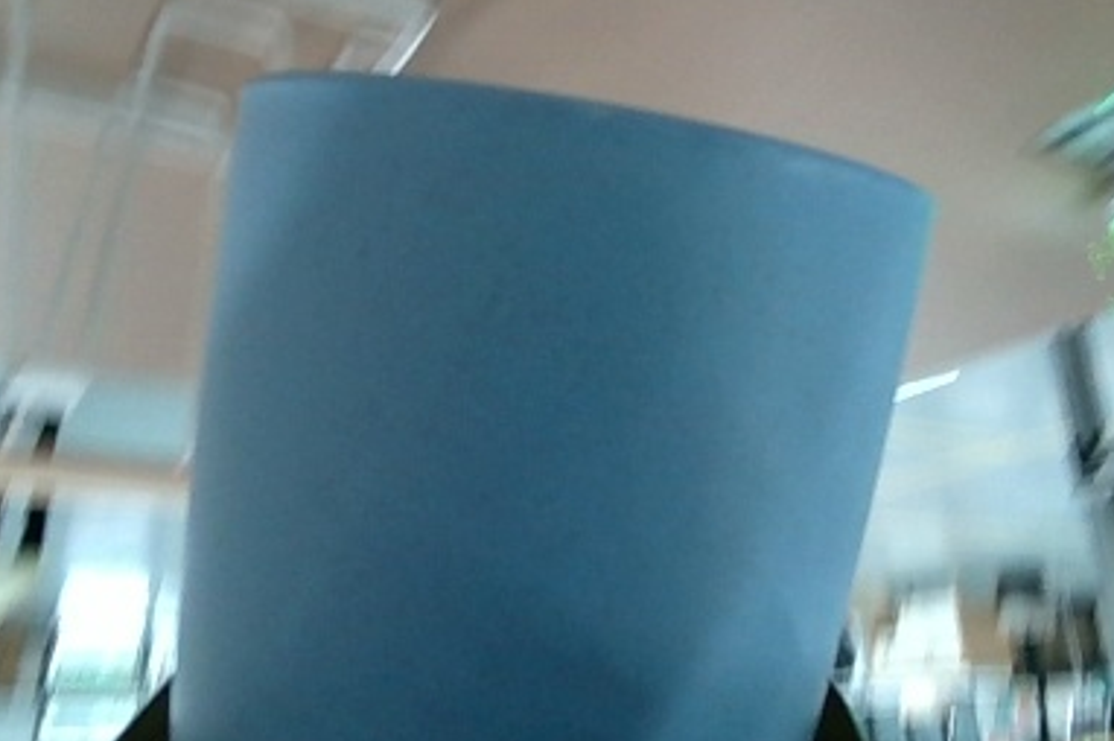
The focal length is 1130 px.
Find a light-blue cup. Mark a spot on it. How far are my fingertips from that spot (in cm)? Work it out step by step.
Where the fingertips would meet: pixel (506, 682), depth ≈ 16.4 cm
Light-blue cup: pixel (540, 503), depth ≈ 9.8 cm
Forward = object depth - fingertip depth = 9.8 - 16.4 = -6.6 cm
Right of the fingertips ≈ 0.7 cm
Down from the fingertips ≈ -4.1 cm
Distance = √(forward² + right² + down²) = √((-6.6)² + 0.7² + (-4.1)²) = 7.8 cm
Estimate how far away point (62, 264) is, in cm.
62.0
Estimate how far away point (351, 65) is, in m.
0.447
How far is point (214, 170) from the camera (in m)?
0.525
